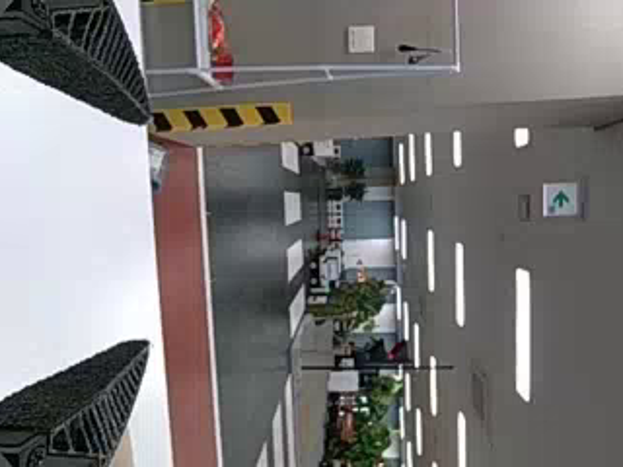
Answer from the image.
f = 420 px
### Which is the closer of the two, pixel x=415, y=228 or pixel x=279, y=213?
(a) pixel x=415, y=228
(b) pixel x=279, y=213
(b)

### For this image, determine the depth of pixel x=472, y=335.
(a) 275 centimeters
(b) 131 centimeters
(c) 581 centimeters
(c)

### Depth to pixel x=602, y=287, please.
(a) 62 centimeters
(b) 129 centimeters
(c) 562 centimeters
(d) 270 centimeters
(d)

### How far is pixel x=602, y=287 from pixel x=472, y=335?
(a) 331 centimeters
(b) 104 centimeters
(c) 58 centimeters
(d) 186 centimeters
(a)

